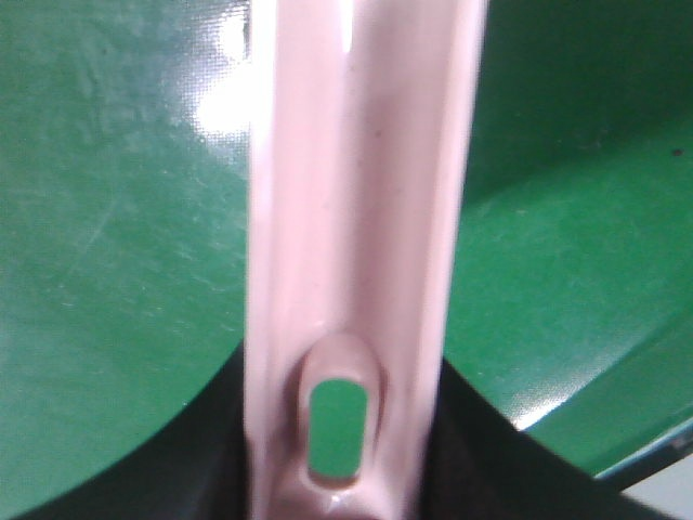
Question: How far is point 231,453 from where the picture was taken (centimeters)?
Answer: 7 cm

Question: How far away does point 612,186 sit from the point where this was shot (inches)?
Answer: 6 in

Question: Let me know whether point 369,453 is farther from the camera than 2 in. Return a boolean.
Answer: True

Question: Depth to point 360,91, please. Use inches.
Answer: 5 in

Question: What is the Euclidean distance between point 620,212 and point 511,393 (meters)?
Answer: 0.09 m

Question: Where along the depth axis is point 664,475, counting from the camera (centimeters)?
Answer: 21 cm

